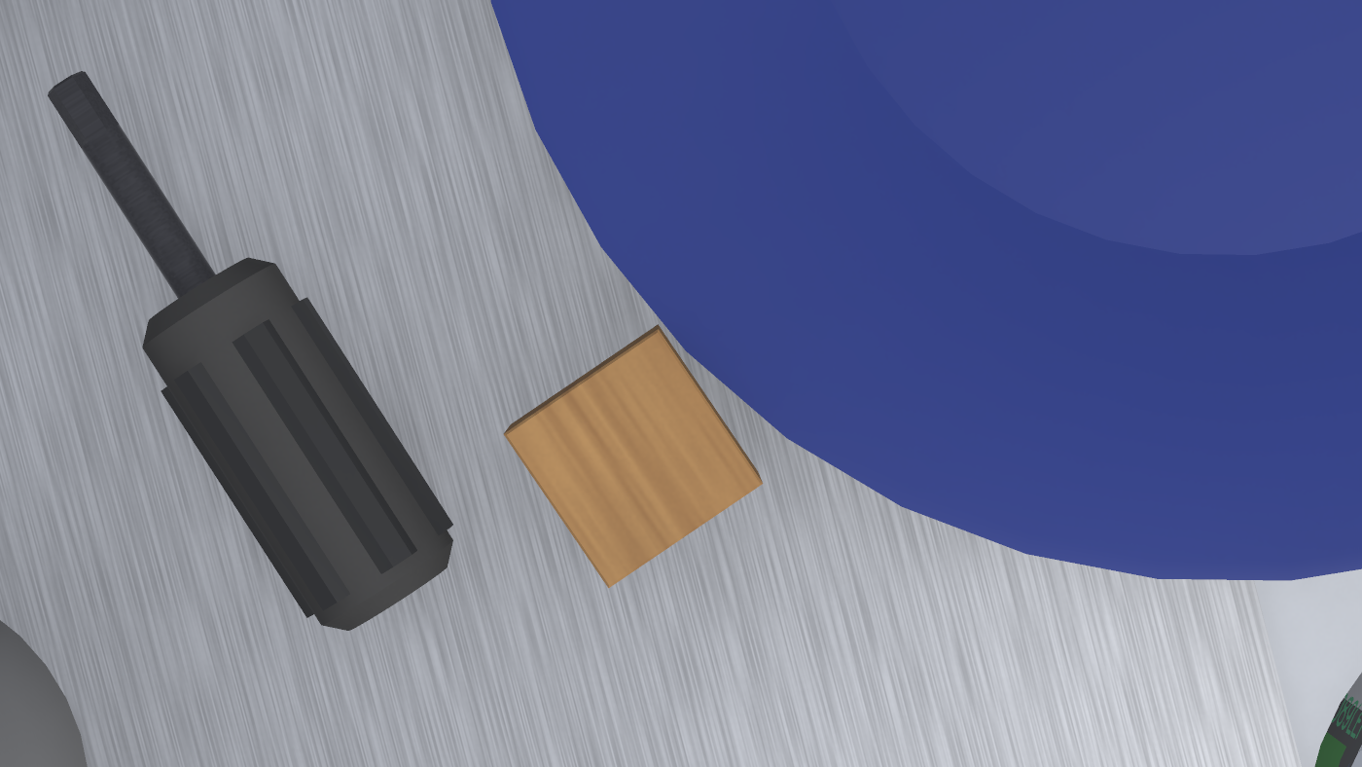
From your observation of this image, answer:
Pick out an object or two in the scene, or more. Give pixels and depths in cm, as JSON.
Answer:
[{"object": "block", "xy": [632, 456], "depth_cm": 55.0}]

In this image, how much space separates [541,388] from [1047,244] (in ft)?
0.270

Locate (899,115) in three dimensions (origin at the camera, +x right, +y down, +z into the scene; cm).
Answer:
(3.4, -4.2, 57.2)

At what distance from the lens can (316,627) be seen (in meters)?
0.579

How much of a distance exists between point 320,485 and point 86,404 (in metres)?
0.048

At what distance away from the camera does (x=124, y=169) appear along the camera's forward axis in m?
0.559

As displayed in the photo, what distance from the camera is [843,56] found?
1.873ft

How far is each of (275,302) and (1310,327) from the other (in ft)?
0.525

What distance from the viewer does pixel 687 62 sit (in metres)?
0.564

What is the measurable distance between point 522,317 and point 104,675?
0.087 meters

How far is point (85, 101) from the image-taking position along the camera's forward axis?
0.559 meters

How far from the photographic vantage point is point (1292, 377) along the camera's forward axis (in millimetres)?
568

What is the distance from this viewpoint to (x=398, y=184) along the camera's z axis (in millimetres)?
576

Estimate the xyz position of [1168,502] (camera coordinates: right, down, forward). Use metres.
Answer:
(0.075, 0.018, 0.564)

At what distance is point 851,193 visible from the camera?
568 millimetres
